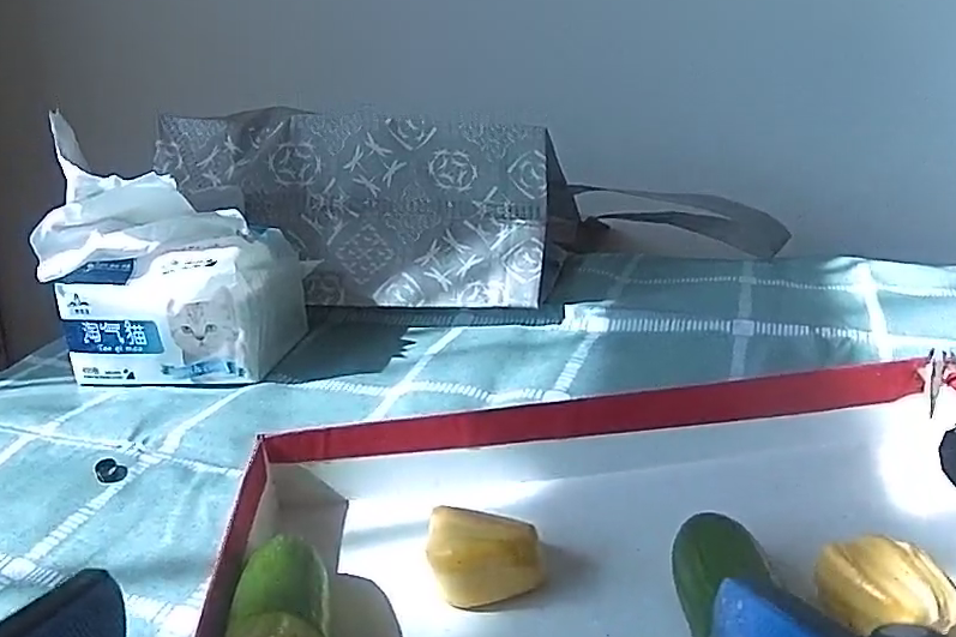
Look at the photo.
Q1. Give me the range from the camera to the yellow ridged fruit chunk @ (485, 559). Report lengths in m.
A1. Around 0.298 meters.

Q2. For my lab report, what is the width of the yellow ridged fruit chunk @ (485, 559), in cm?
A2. It's about 4.0 centimeters across.

